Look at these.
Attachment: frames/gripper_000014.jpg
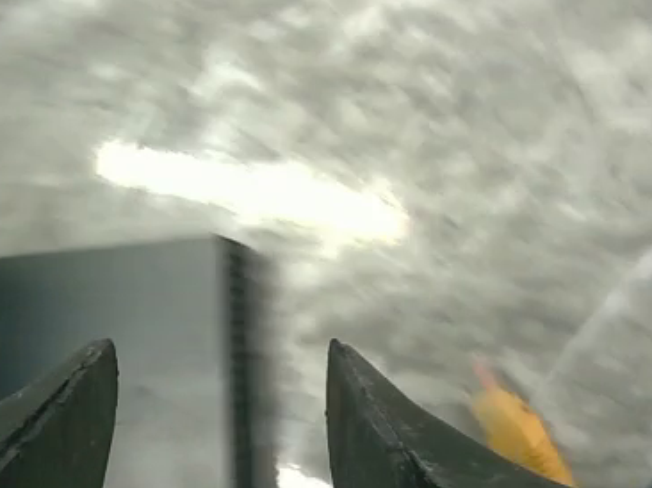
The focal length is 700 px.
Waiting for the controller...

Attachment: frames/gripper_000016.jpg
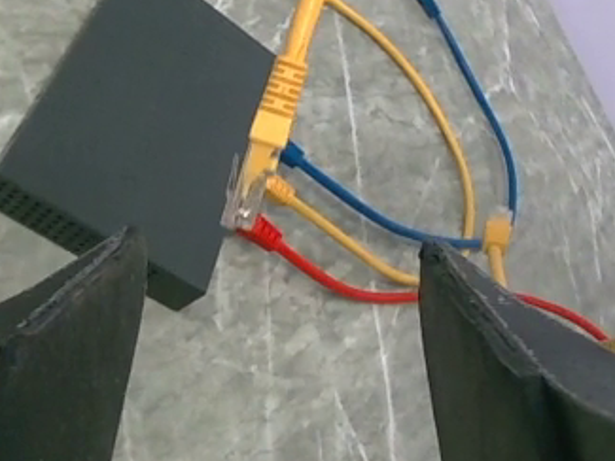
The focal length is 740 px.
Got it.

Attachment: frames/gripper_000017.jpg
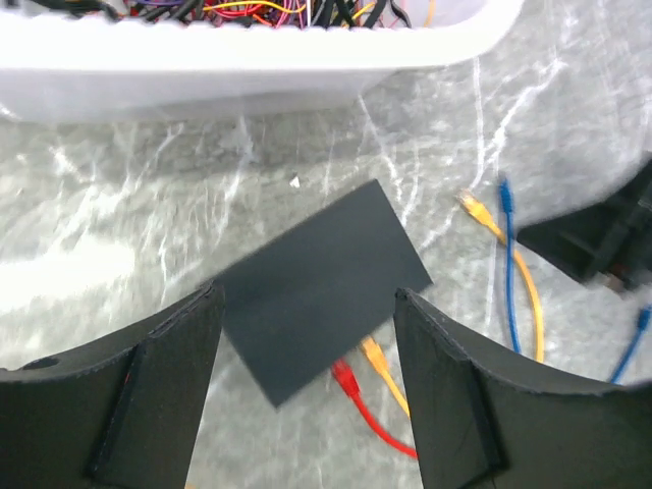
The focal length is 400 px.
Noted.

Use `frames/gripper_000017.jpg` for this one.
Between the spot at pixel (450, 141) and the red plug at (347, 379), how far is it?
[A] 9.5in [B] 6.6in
[A] 9.5in
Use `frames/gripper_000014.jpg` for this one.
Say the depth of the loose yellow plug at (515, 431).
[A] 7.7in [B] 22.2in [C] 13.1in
[A] 7.7in
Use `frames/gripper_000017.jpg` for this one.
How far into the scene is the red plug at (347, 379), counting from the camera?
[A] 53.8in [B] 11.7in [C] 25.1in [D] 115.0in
[B] 11.7in
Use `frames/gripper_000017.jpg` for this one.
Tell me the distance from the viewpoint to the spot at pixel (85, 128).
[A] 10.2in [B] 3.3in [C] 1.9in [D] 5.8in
[A] 10.2in
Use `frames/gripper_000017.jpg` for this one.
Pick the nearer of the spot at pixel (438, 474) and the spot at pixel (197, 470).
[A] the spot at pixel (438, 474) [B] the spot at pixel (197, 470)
[A] the spot at pixel (438, 474)
